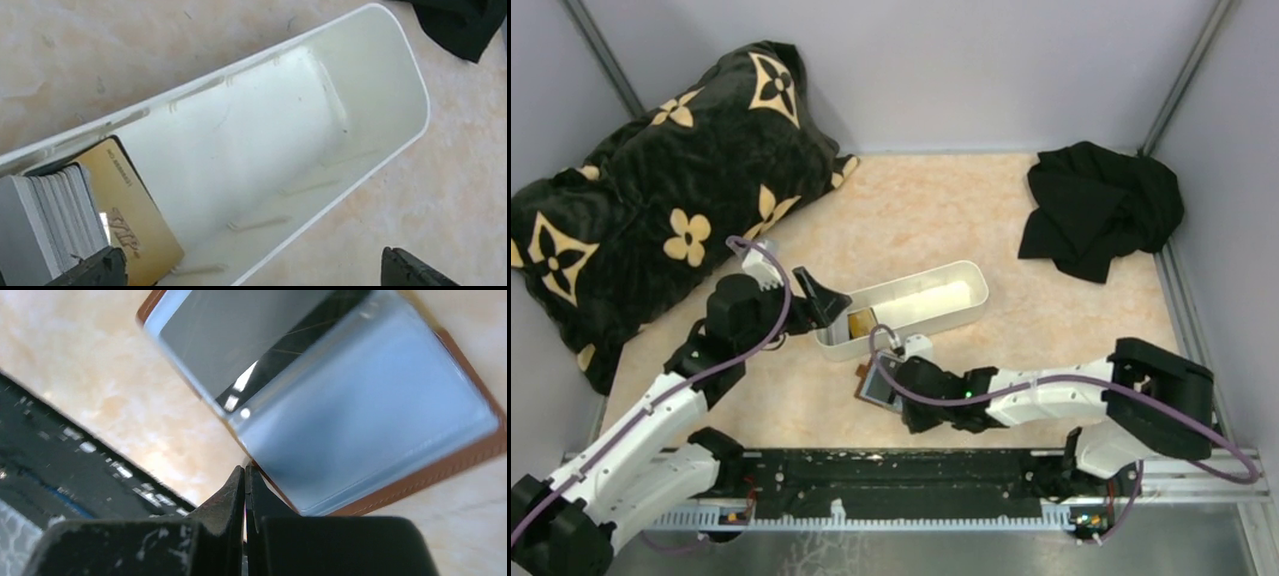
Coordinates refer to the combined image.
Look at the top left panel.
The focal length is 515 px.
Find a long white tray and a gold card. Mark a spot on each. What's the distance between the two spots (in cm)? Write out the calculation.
Long white tray: at (381, 40), depth ≈ 39.6 cm
Gold card: at (126, 212), depth ≈ 30.4 cm
Offset in the image plane ≈ 21.8 cm
Depth offset = 39.6 − 30.4 = 9.2 cm
Distance = √(offset in the image plane² + depth offset²) = √(21.8² + 9.2²) = 23.7 cm
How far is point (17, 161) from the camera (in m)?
0.23
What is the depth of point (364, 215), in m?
0.45
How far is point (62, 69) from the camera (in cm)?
29.6
